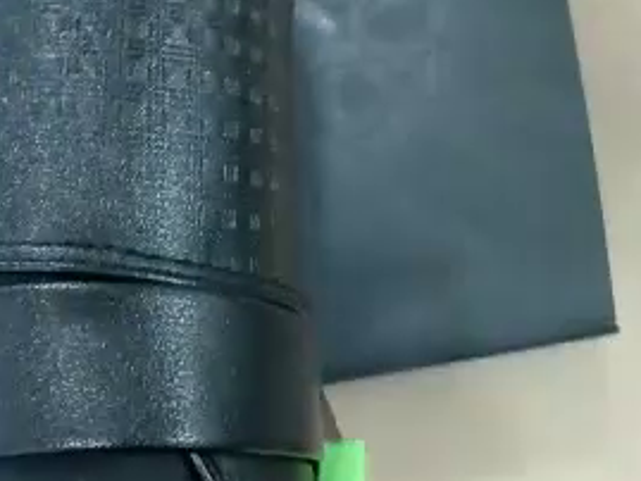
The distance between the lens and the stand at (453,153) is 0.38 metres.
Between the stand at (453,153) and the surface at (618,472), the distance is 0.20 metres.
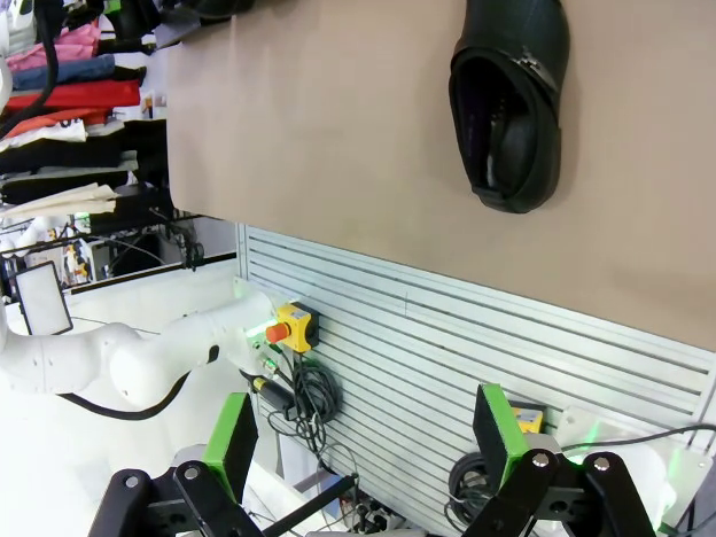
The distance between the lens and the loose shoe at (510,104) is 0.33 metres.
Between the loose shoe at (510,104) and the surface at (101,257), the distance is 3.72 metres.
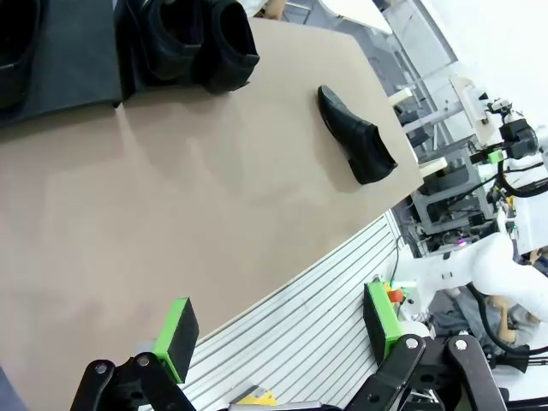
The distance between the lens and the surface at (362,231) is 0.94 metres.
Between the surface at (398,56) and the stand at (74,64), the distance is 4.23 metres.
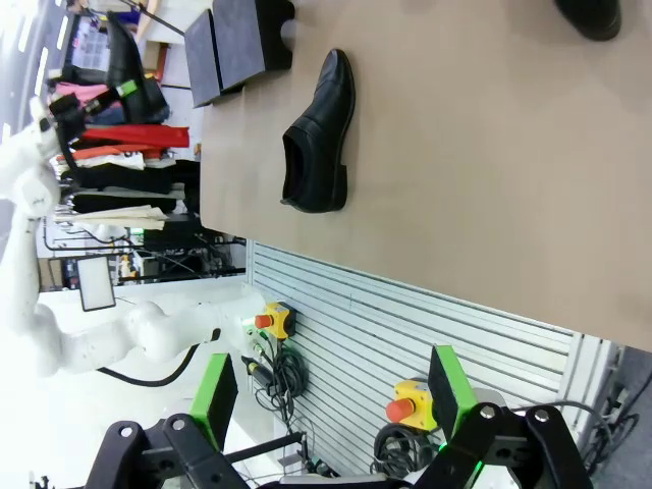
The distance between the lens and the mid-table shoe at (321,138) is 0.53 metres.
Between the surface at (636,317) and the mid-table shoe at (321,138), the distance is 0.47 metres.
